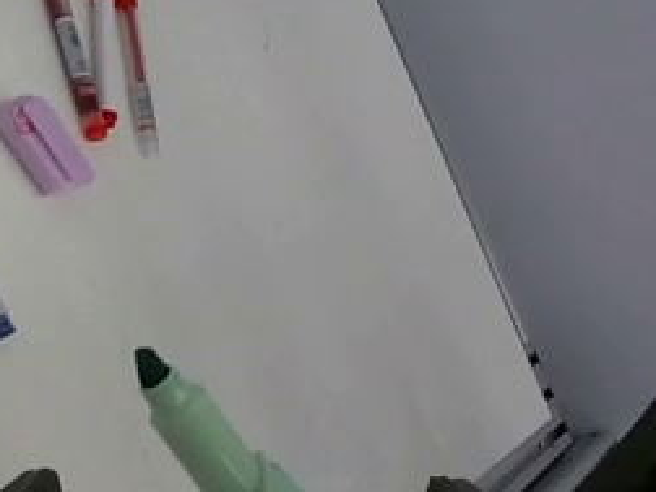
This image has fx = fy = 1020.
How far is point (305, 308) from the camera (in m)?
0.553
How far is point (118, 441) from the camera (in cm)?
41.8
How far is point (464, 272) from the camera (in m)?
0.723
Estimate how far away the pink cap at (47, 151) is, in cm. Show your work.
Real span ≈ 4.1 cm
Edge pixels: (10, 100), (71, 185)
Span in the image = √((71 − 10)² + (185 − 100)²) = 105 px
Depth = focal length × real span ÷ span in the image = 1020 × 4.1 ÷ 105 = 39.8 cm
